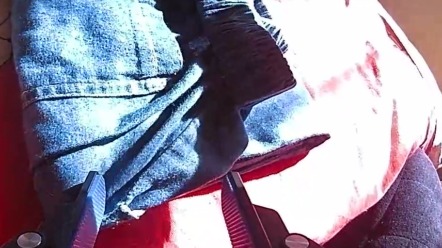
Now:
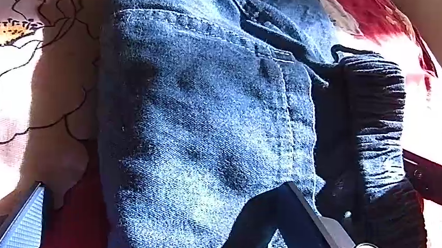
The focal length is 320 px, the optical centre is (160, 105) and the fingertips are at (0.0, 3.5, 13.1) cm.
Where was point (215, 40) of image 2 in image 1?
out of view
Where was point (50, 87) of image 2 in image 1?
out of view
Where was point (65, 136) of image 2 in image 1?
out of view
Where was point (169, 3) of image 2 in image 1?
out of view
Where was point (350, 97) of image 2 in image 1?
out of view
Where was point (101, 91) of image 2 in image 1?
[13, 7]
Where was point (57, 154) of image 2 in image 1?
out of view
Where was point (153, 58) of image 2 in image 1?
out of view
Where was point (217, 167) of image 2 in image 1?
[79, 26]
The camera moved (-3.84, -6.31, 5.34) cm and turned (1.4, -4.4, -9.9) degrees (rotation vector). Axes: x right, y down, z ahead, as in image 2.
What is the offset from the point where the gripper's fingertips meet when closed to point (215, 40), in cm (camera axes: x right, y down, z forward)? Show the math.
Same point in image 1: out of view, so can't triangulate
Depth ≈ 12.4 cm
Right of the camera = (x - centre x) · depth / focal length = (215 - 160) · 12.4 / 320 = 2.1 cm
Down from the camera = (y - centre y) · depth / focal length = (40 - 105) · 12.4 / 320 = -2.5 cm
Offset = (right, down, depth) - fingertips = (2.1, -2.5, 12.4) - (0.0, 3.5, 13.1) = (2.1, -6.0, -0.7) cm
Is that point where the fingertips would close? no
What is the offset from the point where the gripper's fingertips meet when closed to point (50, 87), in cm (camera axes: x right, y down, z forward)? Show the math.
Same point in image 1: out of view, so can't triangulate
Depth ≈ 12.9 cm
Right of the camera ≈ -4.6 cm
Down from the camera ≈ -0.7 cm
Offset = (right, down, depth) - fingertips = (-4.6, -0.7, 12.9) - (0.0, 3.5, 13.1) = (-4.6, -4.2, -0.2) cm
Is that point where the fingertips would close? no
